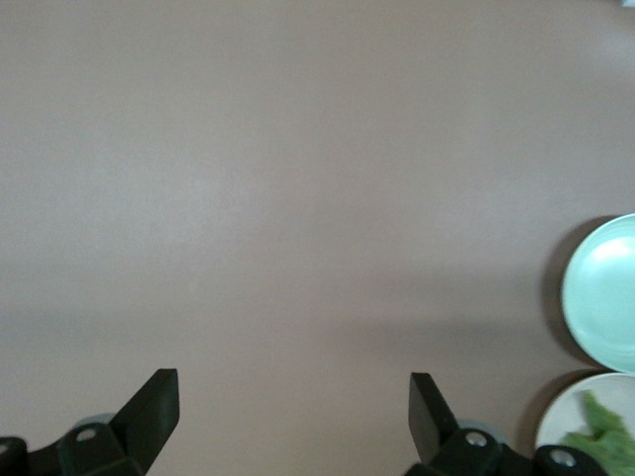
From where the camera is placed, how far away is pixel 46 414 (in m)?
0.477

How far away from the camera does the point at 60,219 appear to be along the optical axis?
1.564 ft

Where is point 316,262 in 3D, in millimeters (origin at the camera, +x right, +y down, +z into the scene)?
(-1, 31, 485)

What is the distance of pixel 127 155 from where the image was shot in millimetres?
479

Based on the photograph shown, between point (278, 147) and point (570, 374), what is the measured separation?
18.49 inches

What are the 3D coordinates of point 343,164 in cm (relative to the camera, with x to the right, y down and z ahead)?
(3.2, -9.0, 48.6)

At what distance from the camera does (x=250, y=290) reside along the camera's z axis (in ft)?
1.586

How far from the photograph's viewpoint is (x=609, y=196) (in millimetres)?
495

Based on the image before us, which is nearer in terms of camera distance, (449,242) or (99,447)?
(99,447)

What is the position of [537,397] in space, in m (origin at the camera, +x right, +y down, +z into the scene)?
(0.281, 0.204, 0.493)

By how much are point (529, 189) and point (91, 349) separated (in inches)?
22.83

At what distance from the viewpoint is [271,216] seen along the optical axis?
19.04 inches

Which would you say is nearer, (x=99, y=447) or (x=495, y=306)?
(x=99, y=447)

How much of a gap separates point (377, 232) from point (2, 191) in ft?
1.506

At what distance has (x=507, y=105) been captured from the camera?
1.611 ft

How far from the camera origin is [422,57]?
1.601 ft

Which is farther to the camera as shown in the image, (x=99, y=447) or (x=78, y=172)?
(x=78, y=172)

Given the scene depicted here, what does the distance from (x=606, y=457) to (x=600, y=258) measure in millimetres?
242

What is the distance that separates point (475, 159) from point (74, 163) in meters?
0.494

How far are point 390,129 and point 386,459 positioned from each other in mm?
414

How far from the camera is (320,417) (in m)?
0.486
